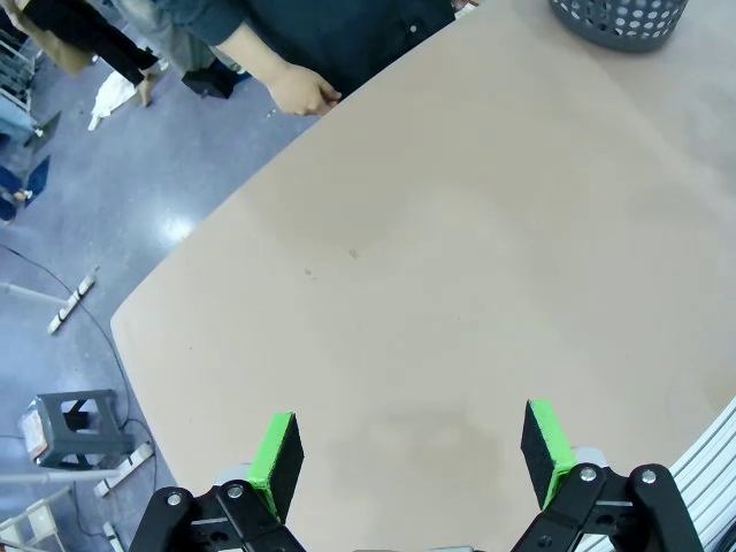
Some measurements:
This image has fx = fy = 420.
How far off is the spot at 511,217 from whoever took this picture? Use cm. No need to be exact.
41 centimetres.
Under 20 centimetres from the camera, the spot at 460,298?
No.
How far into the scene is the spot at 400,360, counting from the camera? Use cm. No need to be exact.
41 centimetres.
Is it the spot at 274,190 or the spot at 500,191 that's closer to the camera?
The spot at 500,191.
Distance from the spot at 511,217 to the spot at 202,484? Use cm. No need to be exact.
48 centimetres.
